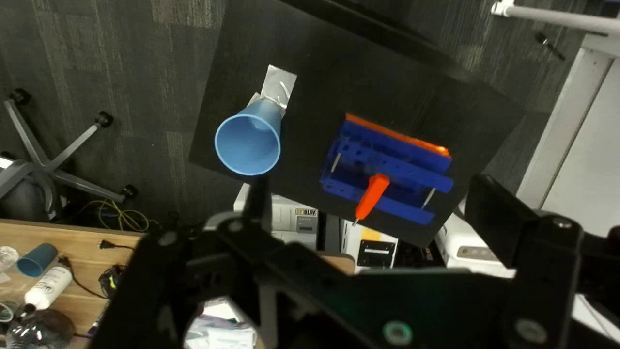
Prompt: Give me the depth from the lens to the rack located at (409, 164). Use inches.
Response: Roughly 21.2 inches

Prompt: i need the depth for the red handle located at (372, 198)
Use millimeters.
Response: Roughly 533 millimeters

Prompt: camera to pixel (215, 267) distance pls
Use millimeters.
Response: Roughly 112 millimeters

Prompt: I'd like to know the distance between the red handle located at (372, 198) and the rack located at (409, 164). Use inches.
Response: Roughly 3.0 inches

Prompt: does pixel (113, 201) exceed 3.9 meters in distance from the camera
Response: No

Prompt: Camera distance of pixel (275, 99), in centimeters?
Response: Roughly 58.9 centimeters

